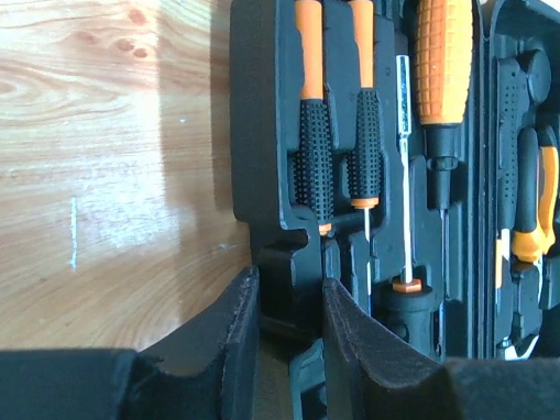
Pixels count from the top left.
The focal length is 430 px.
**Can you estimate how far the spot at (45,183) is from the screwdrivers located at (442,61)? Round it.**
0.17 m.

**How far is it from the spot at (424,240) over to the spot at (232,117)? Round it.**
0.11 m.

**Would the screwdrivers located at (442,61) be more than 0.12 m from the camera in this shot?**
Yes.

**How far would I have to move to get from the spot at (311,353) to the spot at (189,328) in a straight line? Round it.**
0.06 m.

